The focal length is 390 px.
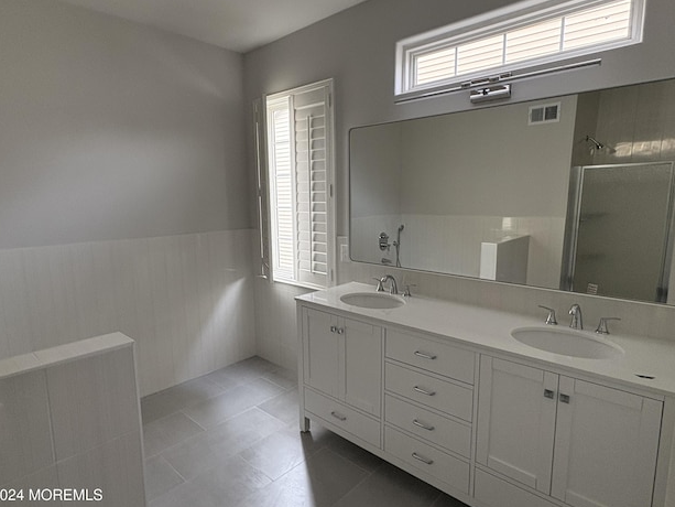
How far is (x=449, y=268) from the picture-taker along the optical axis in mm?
2231

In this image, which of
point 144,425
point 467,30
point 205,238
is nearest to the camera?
point 467,30

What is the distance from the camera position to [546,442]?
148 centimetres

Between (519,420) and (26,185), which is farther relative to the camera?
(26,185)

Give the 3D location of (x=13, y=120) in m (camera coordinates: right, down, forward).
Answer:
(-1.85, -0.76, 2.20)

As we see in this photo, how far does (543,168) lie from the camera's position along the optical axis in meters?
1.87

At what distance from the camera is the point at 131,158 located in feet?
8.83

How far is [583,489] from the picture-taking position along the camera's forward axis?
1418 mm

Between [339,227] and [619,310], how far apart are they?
165cm

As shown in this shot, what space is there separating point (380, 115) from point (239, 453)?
219 cm

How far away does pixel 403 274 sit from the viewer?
2450mm

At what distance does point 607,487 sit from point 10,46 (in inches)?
138

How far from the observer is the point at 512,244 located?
200cm

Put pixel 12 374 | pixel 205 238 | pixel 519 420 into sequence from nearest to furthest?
pixel 12 374 < pixel 519 420 < pixel 205 238

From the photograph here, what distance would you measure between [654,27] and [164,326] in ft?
10.8

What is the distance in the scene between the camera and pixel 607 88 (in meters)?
1.67

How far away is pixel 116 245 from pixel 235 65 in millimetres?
1734

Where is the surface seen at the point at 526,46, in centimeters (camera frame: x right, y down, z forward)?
(92, -101, 192)

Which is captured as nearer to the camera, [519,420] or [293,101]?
[519,420]

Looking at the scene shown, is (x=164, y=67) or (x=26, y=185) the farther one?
(x=164, y=67)

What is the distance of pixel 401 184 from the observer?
243 centimetres

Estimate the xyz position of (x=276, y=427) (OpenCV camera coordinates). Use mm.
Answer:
(-391, 1120, 2504)

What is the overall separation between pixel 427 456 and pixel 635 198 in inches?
57.3
